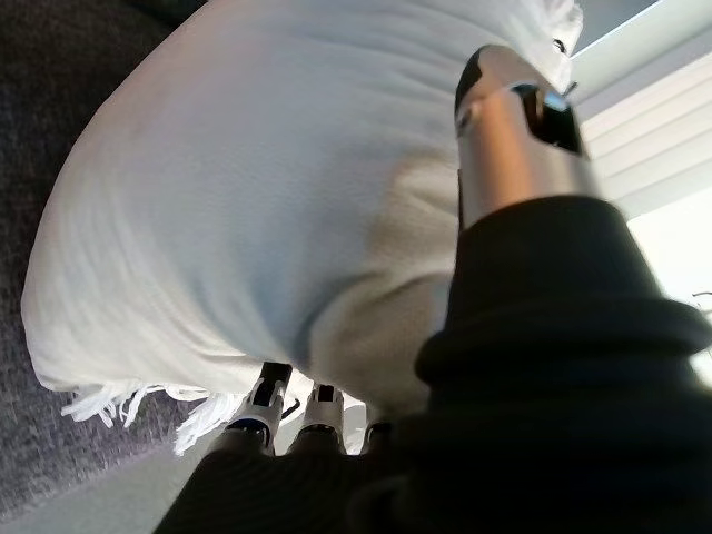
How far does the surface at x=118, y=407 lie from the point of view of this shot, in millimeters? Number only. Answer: 287
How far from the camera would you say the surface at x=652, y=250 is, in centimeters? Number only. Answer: 145.3
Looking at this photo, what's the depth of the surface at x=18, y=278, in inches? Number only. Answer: 10.2
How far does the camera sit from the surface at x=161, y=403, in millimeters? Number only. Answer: 317
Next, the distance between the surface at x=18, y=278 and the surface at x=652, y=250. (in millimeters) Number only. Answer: 1960
